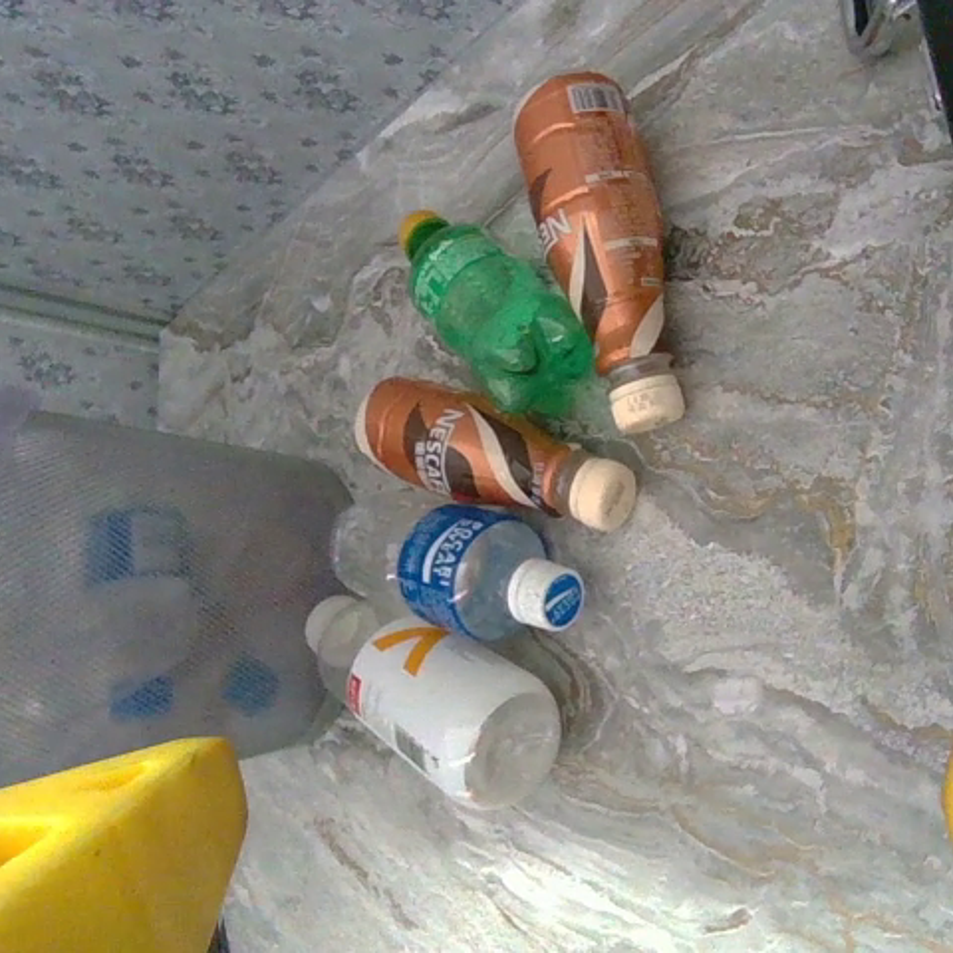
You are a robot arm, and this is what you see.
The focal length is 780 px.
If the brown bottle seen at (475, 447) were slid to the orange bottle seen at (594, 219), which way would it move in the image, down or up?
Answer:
Up
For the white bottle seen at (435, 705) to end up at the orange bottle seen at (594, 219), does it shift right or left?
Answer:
Right
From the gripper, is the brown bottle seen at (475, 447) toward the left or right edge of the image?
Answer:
Left
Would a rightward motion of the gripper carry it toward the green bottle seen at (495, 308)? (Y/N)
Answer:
N
